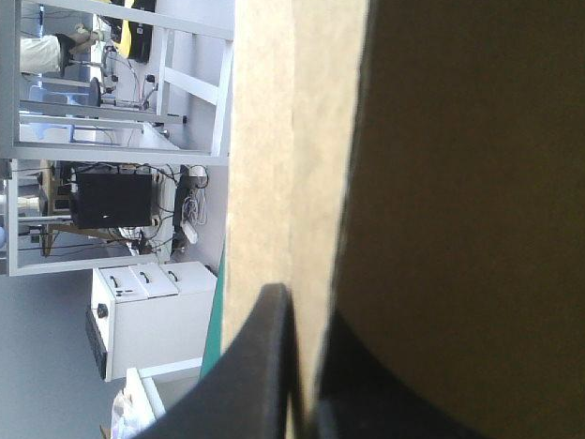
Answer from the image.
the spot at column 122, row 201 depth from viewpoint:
242.6 cm
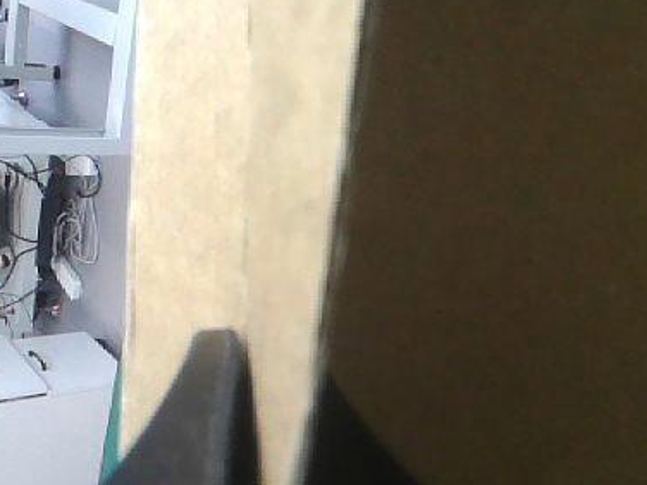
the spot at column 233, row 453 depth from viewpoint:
9.0 cm
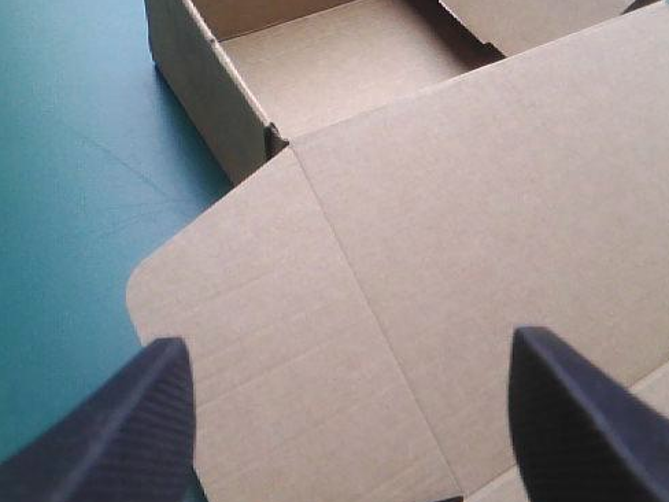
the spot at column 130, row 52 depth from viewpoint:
48.3 cm
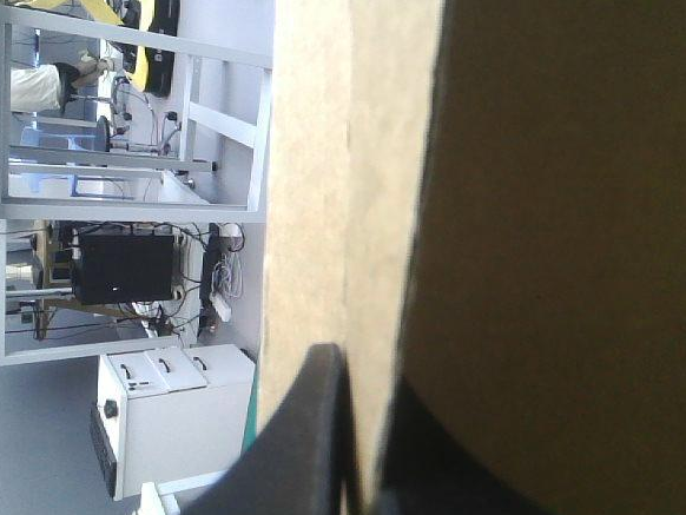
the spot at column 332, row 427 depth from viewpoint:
8.7 cm
